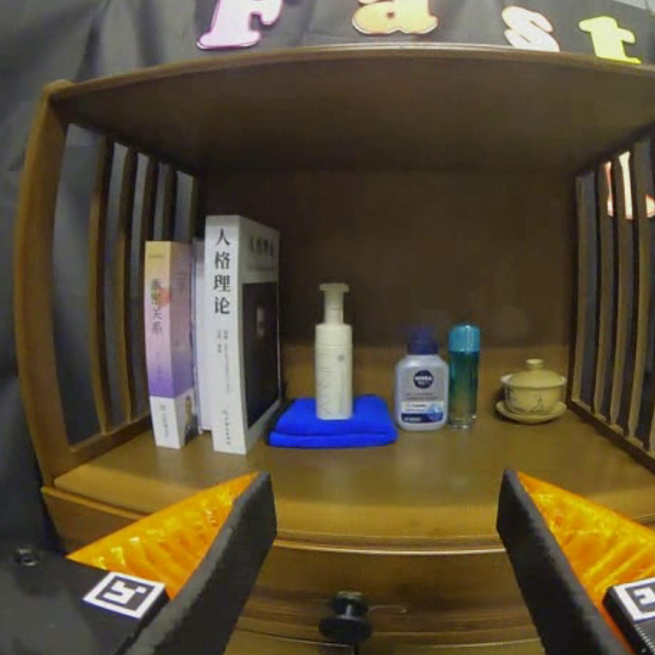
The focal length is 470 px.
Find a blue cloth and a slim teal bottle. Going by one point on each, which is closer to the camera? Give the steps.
Blue cloth: pixel (302, 430), depth ≈ 46.2 cm
Slim teal bottle: pixel (461, 344), depth ≈ 52.6 cm
Depths: 46.2 < 52.6
Closer to the camera: blue cloth
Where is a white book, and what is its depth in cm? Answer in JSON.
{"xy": [237, 240], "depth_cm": 42.2}
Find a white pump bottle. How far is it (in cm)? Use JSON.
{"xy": [333, 333], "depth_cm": 52.4}
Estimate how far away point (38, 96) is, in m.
0.745
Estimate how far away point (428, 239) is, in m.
0.629
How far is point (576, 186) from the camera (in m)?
0.602
